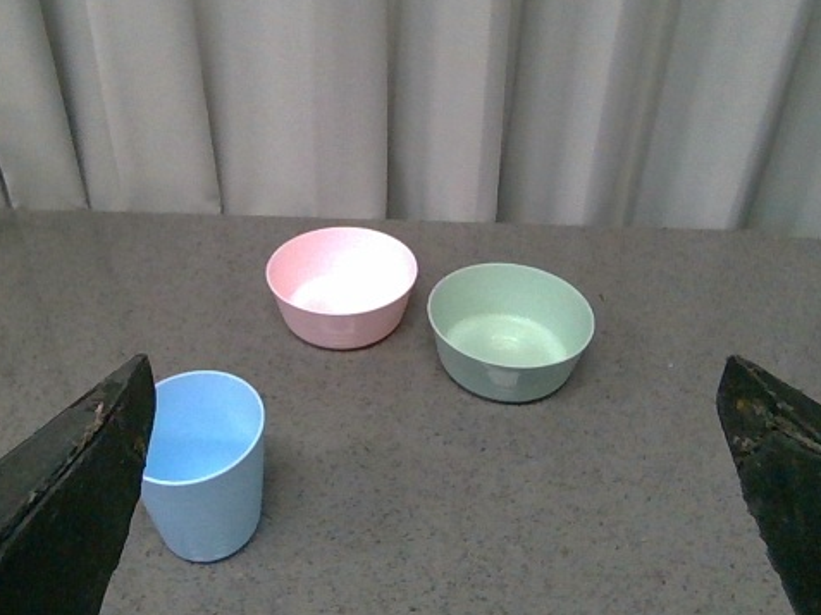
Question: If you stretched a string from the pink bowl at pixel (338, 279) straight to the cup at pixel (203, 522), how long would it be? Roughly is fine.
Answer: 28 cm.

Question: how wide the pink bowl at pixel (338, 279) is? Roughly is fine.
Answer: 11 cm.

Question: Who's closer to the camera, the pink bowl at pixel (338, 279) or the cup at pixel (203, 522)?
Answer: The cup.

